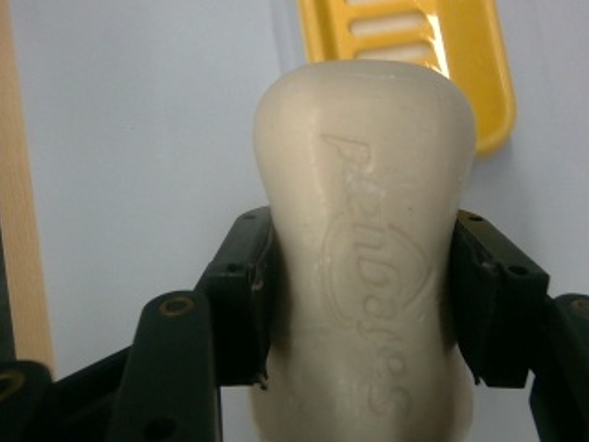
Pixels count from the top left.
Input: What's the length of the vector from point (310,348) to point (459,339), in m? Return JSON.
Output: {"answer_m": 0.029}
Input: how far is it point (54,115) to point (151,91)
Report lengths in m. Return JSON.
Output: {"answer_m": 0.055}
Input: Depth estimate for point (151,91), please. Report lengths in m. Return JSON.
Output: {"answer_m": 0.226}
